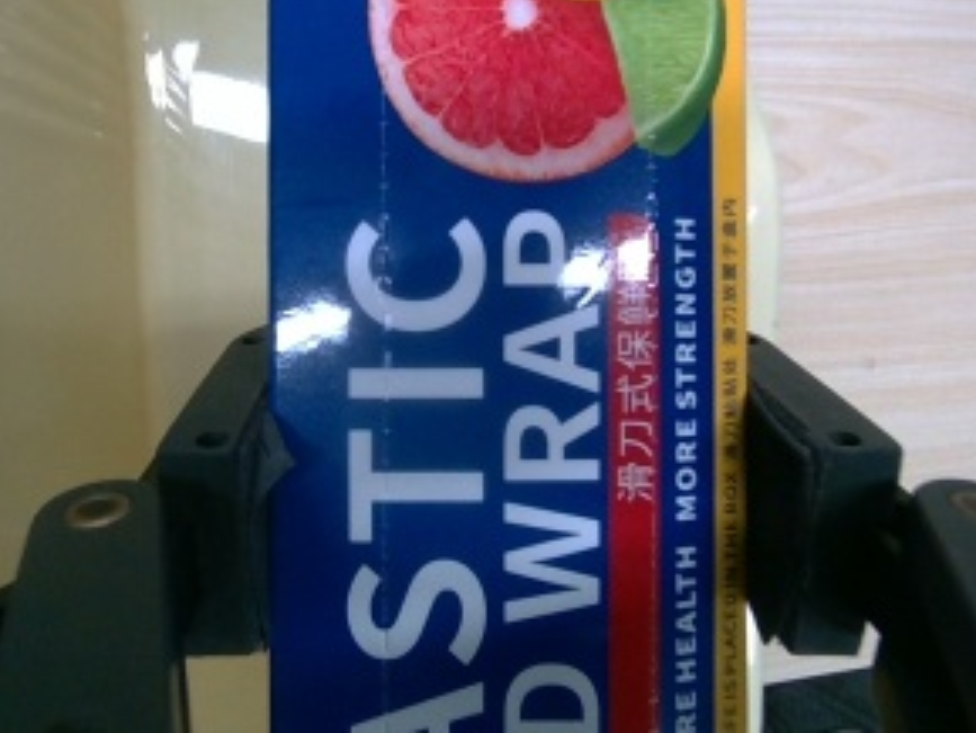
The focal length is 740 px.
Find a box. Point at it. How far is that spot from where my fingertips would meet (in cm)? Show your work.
Where the fingertips would meet: at (481, 376), depth ≈ 11.4 cm
Box: at (511, 96), depth ≈ 8.1 cm
Ahead = object depth - fingertip depth = 8.1 - 11.4 = -3.3 cm
Right of the fingertips ≈ 0.1 cm
Down from the fingertips ≈ -3.3 cm
Distance = √(ahead² + right² + down²) = √((-3.3)² + 0.1² + (-3.3)²) = 4.7 cm
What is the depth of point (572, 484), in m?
0.080
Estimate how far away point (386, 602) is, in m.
0.080
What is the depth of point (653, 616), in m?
0.080
